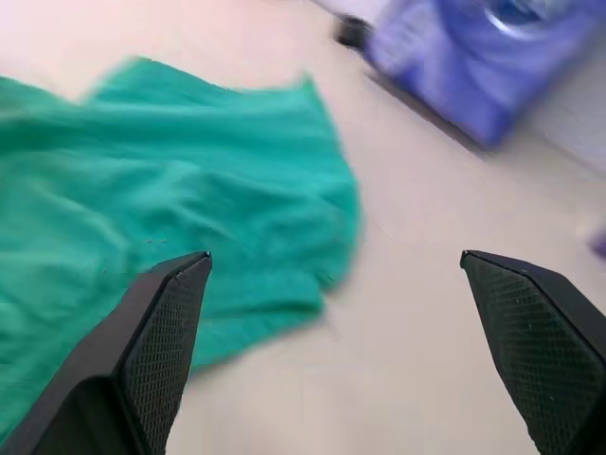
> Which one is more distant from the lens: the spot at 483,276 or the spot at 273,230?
The spot at 273,230 is farther.
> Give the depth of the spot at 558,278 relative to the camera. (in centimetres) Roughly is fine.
Roughly 7 cm.
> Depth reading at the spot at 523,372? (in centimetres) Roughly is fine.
The spot at 523,372 sits about 8 cm away.
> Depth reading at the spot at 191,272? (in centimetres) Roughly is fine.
Roughly 9 cm.
